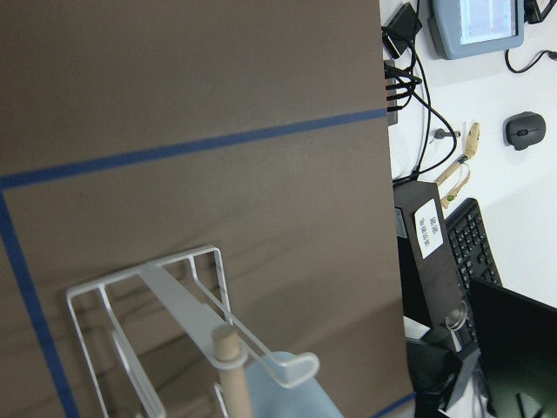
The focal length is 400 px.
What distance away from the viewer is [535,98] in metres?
0.828

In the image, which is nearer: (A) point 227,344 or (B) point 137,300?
(A) point 227,344

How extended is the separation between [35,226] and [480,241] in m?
0.742

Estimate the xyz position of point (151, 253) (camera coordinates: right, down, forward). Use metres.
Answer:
(-0.114, 0.041, 0.358)

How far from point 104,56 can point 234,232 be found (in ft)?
0.624

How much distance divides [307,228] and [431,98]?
14.45 inches

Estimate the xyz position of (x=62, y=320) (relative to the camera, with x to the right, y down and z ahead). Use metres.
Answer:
(-0.177, 0.092, 0.328)

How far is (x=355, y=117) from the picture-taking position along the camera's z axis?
1.496 ft

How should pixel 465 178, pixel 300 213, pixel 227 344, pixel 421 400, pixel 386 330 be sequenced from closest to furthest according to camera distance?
pixel 227 344 → pixel 300 213 → pixel 386 330 → pixel 421 400 → pixel 465 178

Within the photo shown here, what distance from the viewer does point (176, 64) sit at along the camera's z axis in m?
0.344

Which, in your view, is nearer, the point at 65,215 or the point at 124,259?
the point at 65,215

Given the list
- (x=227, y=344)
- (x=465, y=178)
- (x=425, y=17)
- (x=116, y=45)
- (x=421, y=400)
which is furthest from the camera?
(x=465, y=178)

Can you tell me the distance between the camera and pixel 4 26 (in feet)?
0.916

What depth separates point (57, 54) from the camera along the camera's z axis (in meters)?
0.298

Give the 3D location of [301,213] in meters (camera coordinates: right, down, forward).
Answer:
(0.024, 0.007, 0.438)

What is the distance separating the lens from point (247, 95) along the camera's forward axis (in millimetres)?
384

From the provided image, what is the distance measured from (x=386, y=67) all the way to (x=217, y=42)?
24.8cm

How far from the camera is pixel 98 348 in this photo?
34.6cm

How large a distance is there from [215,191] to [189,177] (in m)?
0.029

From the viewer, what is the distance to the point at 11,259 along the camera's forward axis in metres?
0.303

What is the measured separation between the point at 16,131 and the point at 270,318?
0.956 ft

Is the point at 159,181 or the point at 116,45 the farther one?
the point at 159,181

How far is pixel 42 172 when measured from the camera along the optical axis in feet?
1.001
